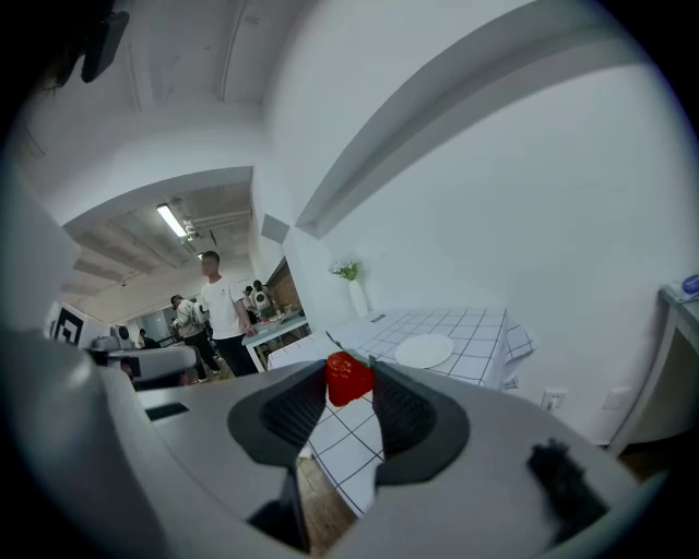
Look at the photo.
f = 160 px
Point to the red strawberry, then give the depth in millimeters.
<350, 378>, 99 millimeters

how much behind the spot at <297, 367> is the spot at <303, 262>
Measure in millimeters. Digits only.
961

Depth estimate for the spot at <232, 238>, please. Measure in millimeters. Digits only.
3378

